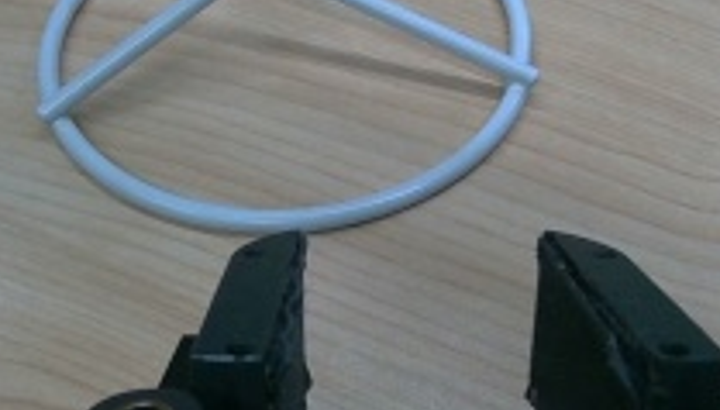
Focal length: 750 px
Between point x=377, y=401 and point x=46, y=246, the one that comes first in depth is point x=377, y=401.
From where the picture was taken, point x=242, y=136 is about 0.192 metres away.
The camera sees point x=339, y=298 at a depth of 0.162 metres.
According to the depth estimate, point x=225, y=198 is 0.179 metres from the camera.
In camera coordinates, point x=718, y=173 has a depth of 0.183 metres.
